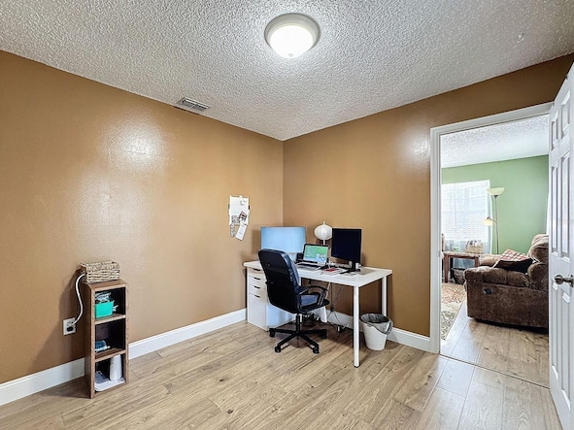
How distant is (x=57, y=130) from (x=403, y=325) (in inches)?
140

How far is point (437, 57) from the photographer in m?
2.01

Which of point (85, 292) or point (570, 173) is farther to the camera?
point (85, 292)

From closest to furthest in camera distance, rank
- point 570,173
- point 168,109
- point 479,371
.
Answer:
point 570,173 → point 479,371 → point 168,109

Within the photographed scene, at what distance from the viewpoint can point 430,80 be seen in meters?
2.32

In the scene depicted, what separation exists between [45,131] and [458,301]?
543 cm

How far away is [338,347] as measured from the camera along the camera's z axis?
2.67 m

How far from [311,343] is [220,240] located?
152 centimetres

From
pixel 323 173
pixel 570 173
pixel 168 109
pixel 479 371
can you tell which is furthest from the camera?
pixel 323 173

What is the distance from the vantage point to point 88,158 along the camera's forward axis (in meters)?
2.25

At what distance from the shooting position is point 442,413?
175cm

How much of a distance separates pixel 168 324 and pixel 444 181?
6368mm

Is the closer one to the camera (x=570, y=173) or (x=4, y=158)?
(x=570, y=173)

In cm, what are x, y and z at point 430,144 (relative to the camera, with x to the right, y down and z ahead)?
(138, -68, 262)

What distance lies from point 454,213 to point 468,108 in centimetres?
438

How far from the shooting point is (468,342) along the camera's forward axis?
2.78 meters

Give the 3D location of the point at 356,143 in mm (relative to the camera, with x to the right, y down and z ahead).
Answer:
(816, -835, 3169)

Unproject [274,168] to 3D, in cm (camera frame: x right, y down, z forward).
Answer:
(-18, -67, 387)

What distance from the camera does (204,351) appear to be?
2.56 meters

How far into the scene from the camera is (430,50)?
1.93 metres

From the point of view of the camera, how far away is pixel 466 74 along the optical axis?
2239mm

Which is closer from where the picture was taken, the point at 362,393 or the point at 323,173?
the point at 362,393

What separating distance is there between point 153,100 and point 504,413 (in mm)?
3758
